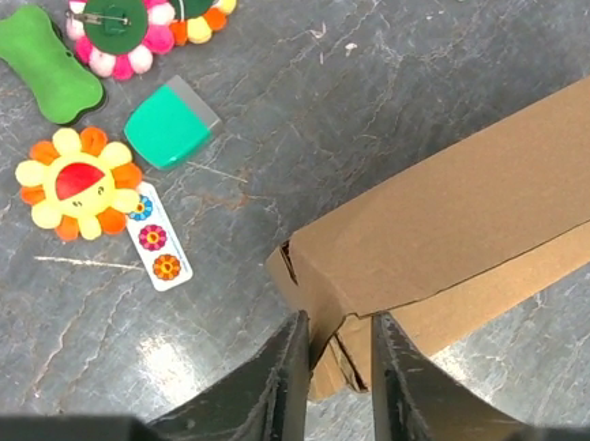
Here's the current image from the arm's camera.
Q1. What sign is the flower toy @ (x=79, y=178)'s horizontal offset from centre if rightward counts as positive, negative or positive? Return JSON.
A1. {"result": "negative"}

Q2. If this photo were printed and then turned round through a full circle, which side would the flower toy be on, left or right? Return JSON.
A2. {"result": "left"}

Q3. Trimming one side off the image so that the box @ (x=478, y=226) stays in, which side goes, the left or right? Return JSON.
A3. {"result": "left"}

